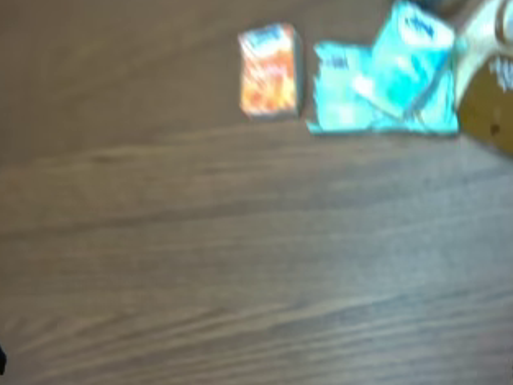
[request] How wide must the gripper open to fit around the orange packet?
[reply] 0.053 m
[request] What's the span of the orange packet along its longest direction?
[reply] 0.082 m
